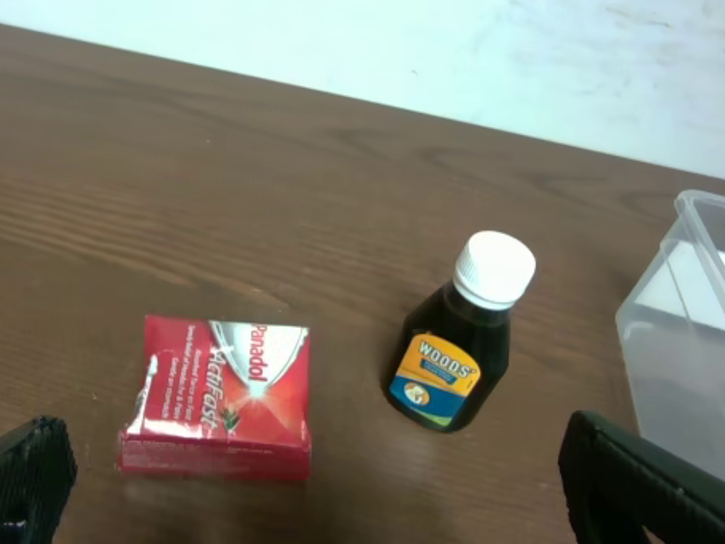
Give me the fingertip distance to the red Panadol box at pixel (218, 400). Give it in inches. roughly 5.9 in
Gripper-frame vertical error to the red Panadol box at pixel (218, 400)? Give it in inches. 3.5 in down
